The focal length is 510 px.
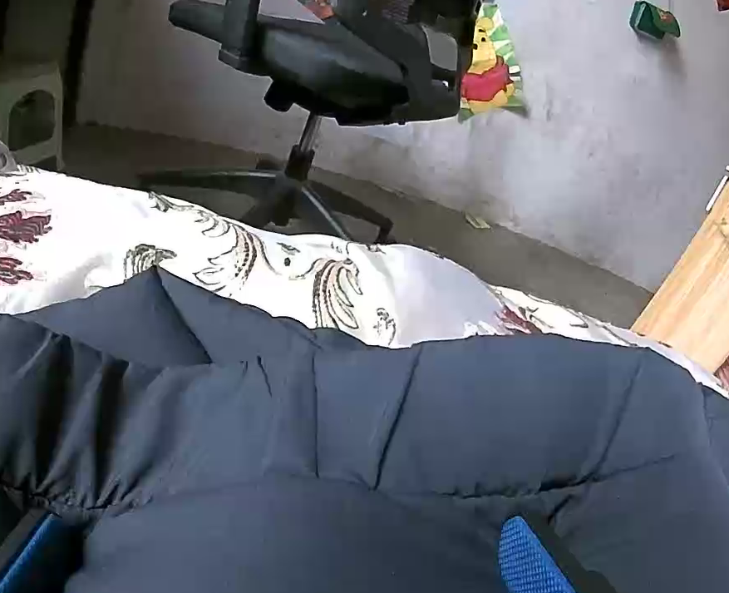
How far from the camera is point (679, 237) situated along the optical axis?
7.111 feet

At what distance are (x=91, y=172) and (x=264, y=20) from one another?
2.306 feet

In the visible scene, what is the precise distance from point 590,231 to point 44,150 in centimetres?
204.2

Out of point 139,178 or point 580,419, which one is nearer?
point 580,419

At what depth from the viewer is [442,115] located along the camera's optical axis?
857 mm

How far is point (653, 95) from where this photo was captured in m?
1.72

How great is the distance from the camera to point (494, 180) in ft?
6.10

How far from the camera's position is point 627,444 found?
13.9 cm

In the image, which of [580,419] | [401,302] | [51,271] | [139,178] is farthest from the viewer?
[139,178]

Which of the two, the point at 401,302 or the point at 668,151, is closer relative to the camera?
the point at 401,302

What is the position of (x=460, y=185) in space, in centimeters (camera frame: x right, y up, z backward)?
(36.2, 41.7, -185.2)

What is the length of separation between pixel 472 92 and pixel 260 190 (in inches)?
37.71

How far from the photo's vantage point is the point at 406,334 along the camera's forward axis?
238 millimetres

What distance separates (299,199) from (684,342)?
3.593 feet

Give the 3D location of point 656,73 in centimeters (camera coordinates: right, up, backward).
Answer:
(119.4, 91.4, -165.6)

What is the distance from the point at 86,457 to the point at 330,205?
106.2 centimetres

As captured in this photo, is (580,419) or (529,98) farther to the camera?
(529,98)

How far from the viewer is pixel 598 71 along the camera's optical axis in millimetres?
1638

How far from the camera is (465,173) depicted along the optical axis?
182.7 cm

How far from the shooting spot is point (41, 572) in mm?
76

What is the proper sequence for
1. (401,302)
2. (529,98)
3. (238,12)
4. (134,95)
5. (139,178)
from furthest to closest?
(529,98) → (134,95) → (139,178) → (238,12) → (401,302)

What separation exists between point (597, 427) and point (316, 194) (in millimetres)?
956

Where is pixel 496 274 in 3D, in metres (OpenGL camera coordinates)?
(0.426, 0.079, -1.604)
